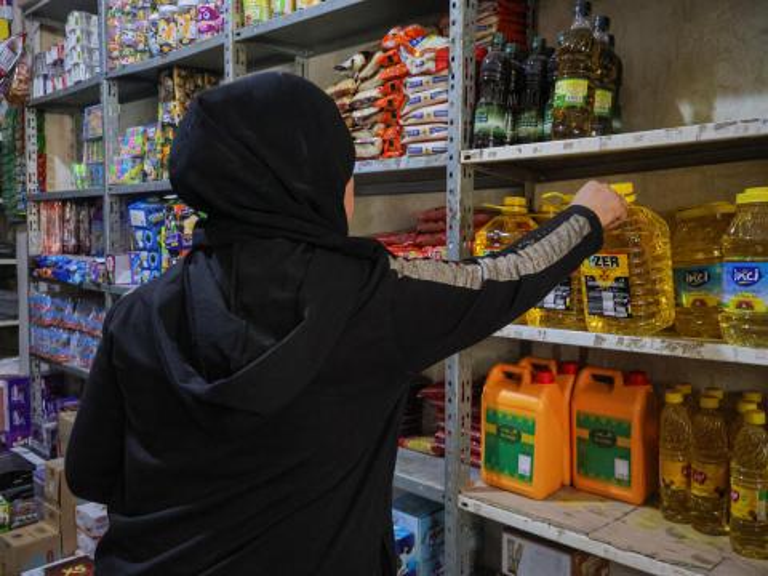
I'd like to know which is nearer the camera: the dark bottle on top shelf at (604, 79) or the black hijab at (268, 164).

the black hijab

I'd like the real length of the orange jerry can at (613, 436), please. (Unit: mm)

287 mm

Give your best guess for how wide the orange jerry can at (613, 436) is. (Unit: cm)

18.5 cm

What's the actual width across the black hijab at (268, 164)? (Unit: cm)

30.7 cm

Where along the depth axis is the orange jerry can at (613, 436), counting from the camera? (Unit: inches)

86.4 in

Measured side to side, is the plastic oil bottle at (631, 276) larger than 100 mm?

yes

